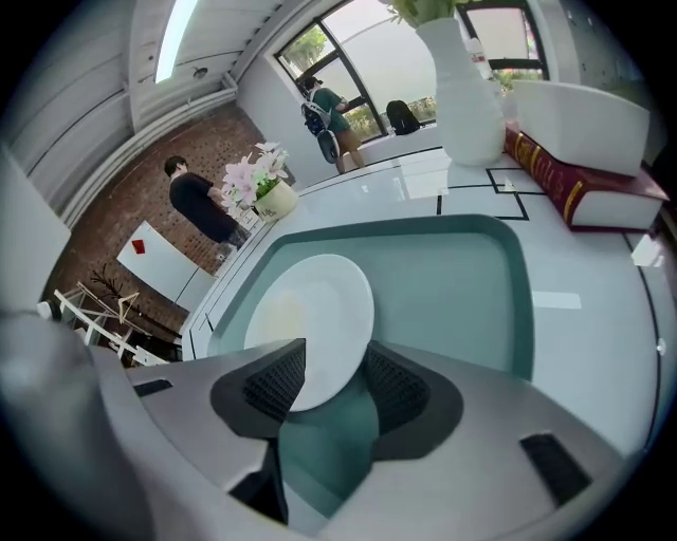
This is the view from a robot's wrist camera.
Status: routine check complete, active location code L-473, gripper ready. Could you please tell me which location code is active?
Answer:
L-473
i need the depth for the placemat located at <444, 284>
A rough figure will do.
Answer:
The placemat located at <444, 284> lies at roughly 11 centimetres from the camera.
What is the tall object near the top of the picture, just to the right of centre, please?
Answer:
A white vase
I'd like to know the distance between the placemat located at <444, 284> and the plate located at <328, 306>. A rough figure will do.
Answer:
The segment joining the placemat located at <444, 284> and the plate located at <328, 306> has a length of 10 centimetres.
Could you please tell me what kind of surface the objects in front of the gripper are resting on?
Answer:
They are on a glossy white tabletop with some black lines on it.
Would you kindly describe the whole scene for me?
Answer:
A gripper reaches over a white table in a room with a brick wall and large windows. Various items, including tableware, flowers and books, are arranged on the table. Two people are standing in the background.
